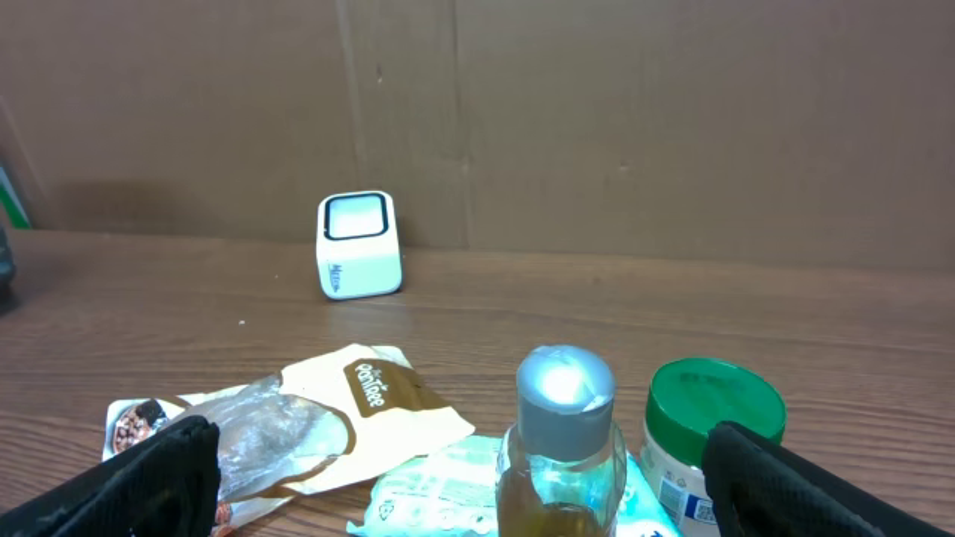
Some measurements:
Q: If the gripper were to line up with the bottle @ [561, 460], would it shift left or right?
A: right
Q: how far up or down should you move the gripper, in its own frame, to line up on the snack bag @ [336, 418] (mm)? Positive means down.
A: 163
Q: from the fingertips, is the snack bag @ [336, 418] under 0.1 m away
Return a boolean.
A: False
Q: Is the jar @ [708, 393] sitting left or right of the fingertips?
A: right
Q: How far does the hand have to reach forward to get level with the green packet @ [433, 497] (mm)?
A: 124
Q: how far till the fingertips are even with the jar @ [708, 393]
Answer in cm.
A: 13.6
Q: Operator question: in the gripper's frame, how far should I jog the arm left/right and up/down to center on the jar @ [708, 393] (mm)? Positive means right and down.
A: 125, 98
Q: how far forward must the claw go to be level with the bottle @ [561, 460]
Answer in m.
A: 0.038
